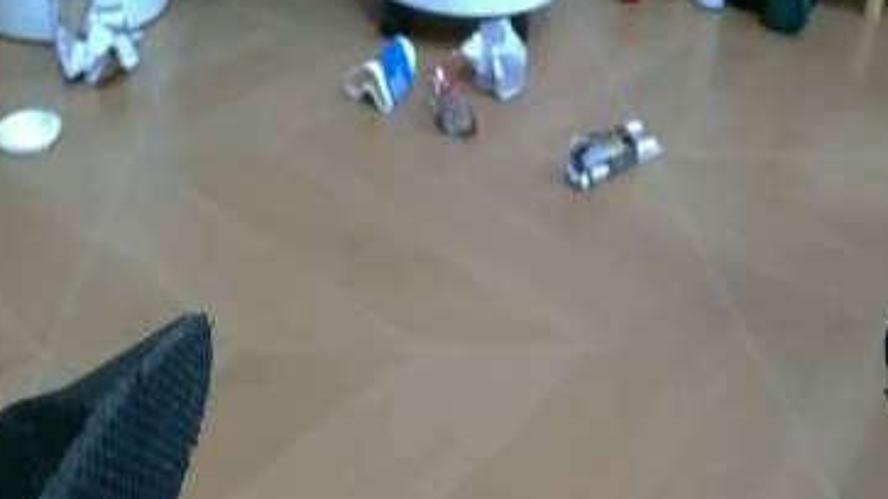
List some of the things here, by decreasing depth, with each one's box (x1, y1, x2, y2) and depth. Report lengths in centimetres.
- crumpled white paper: [460, 17, 528, 100]; 129.3 cm
- blue and white cup: [345, 34, 416, 115]; 126.1 cm
- crushed silver can: [565, 120, 663, 191]; 113.2 cm

